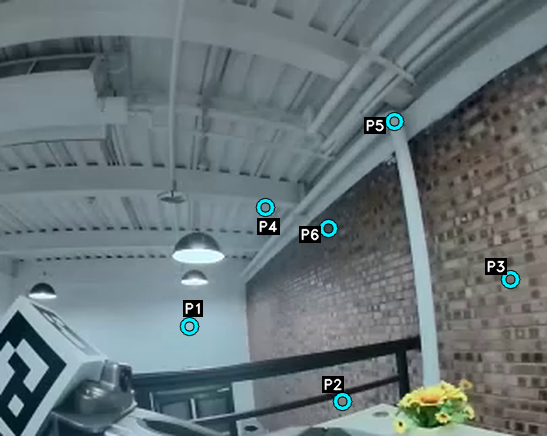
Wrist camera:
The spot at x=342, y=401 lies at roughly 1.94 m from the camera.
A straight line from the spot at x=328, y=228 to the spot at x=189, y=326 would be 3.88 m long.
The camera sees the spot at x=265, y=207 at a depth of 3.96 m.
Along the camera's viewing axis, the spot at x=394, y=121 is 1.72 m out.
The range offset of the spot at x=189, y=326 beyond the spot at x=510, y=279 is 4.07 m.
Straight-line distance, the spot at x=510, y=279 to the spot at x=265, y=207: 3.32 m.
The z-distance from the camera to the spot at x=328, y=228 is 2.66 m.
